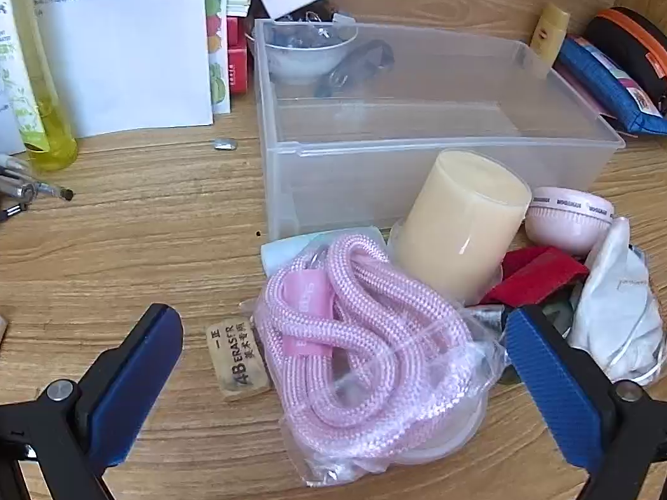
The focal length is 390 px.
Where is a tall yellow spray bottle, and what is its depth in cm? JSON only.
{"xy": [41, 128], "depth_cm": 21.9}
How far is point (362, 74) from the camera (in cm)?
33.5
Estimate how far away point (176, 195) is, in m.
0.25
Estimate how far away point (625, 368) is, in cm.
16.2
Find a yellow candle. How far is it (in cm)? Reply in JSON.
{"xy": [454, 237], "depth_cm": 17.8}
